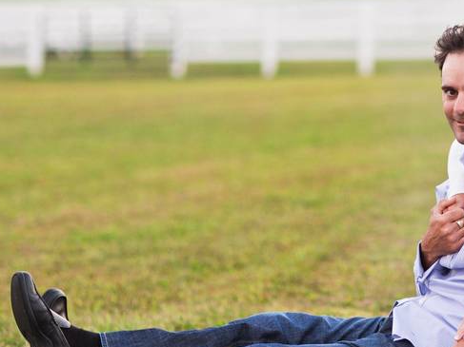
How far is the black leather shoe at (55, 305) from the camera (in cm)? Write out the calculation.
Edges: (41, 294), (68, 319)
Physical span across the view: about 14.2 cm
Span in pixels = sqrt((68 - 41)^2 + (319 - 294)^2) = 37 px
Focal length: about 1030 px
Distance from the camera = focal length * physical span / span in pixels = 1030 * 14.2 / 37 = 395.3 cm
